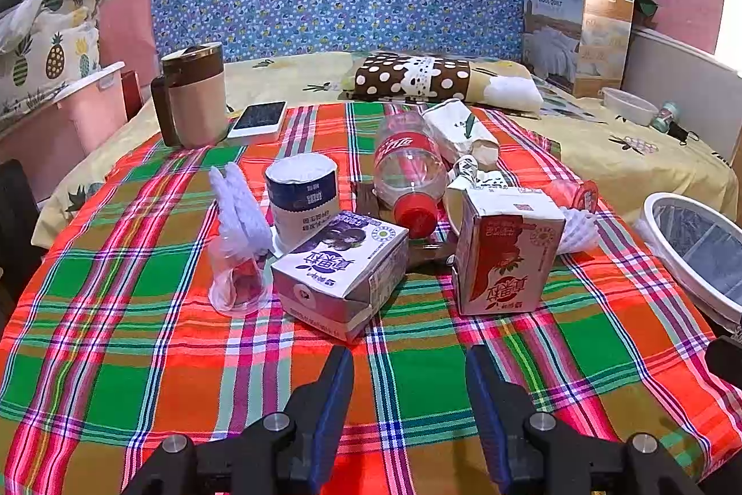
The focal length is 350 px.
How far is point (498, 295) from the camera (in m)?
0.204
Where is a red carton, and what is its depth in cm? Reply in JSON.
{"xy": [506, 251], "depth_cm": 18.7}
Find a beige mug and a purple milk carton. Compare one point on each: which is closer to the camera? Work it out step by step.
Beige mug: pixel (194, 97), depth ≈ 34.1 cm
Purple milk carton: pixel (340, 274), depth ≈ 18.0 cm
Depths: 18.0 < 34.1
Closer: purple milk carton
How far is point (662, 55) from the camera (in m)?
0.949
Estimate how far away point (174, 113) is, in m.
0.350
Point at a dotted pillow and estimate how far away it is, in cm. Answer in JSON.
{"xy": [411, 77], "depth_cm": 76.4}
